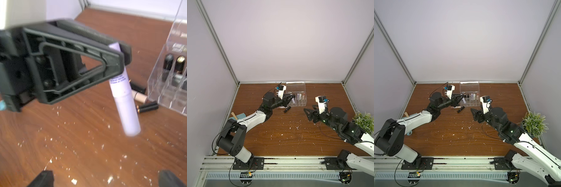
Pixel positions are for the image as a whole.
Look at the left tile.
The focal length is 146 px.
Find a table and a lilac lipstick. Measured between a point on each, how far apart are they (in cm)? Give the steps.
Table: at (177, 167), depth ~ 30.8 cm
Lilac lipstick: at (126, 103), depth ~ 14.0 cm
Gap in the image plane ~ 19.3 cm
Depth gap = 30.8 - 14.0 = 16.8 cm
Total distance = sqrt(gap in the image plane**2 + depth gap**2) = sqrt(19.3**2 + 16.8**2) = 25.6 cm
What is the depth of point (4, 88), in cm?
13.3
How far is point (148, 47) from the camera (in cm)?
53.7
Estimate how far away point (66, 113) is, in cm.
45.9
